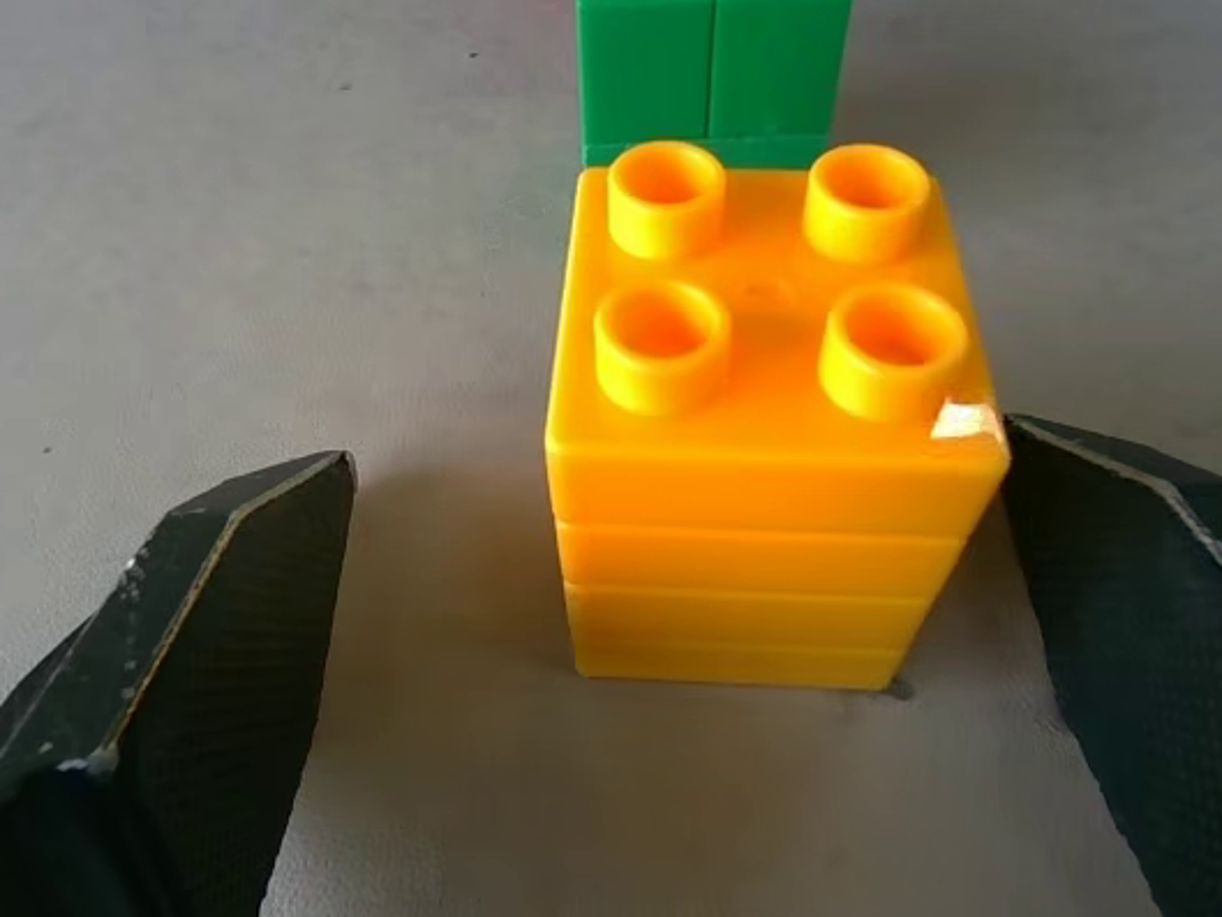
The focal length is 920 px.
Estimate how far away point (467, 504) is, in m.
0.104
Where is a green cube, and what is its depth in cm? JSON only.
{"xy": [714, 5], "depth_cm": 10.7}
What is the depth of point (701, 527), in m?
0.072
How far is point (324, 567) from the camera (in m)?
0.084
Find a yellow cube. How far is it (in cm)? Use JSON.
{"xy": [775, 419], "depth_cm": 6.7}
